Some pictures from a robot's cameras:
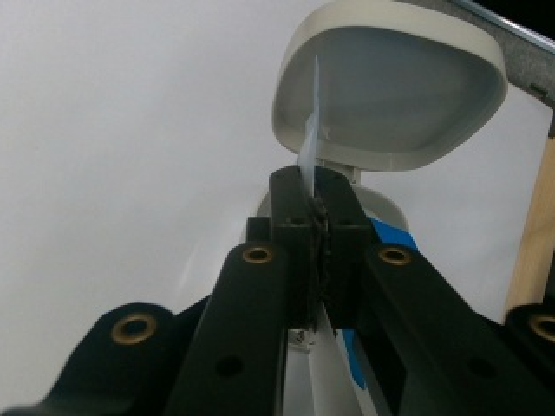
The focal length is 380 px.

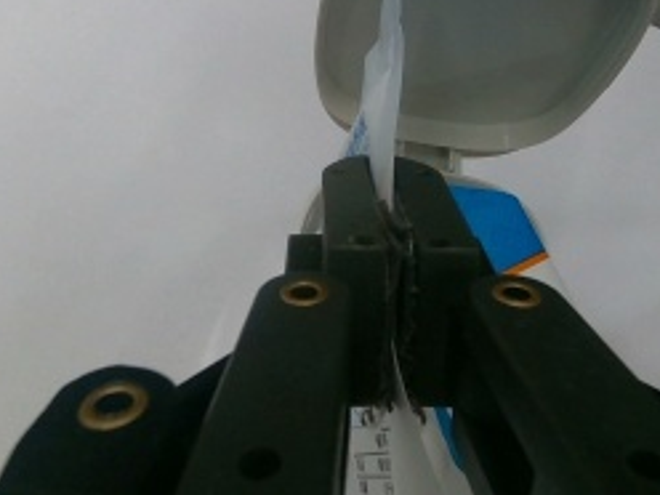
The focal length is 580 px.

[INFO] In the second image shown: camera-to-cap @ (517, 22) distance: 13.5 centimeters
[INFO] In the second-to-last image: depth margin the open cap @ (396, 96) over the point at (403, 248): 5.4 centimeters
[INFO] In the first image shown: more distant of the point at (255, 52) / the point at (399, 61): The point at (255, 52)
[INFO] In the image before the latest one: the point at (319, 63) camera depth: 12.5 centimeters
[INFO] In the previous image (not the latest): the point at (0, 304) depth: 22.4 centimeters
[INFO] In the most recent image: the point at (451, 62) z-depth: 15.0 centimeters
